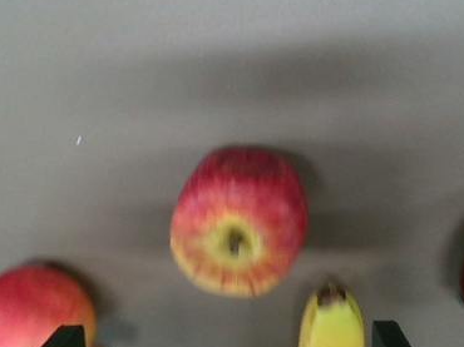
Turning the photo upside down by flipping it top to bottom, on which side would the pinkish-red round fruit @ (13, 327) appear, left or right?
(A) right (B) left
(B) left
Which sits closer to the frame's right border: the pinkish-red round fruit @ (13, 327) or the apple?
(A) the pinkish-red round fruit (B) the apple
(B) the apple
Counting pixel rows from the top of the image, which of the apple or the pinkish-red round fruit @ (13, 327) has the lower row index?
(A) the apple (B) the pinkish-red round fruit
(A) the apple
